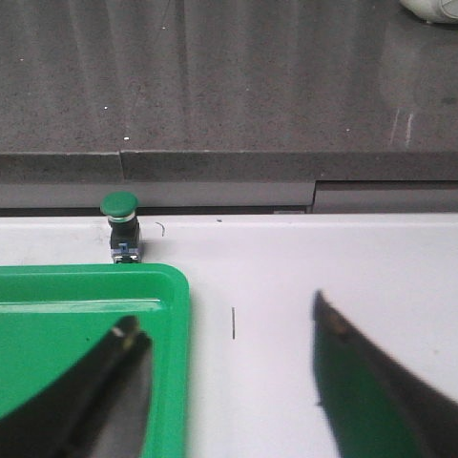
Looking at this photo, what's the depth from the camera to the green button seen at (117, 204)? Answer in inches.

It's about 18.9 in away.

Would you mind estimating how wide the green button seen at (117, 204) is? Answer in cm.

About 3.6 cm, judging by the image.

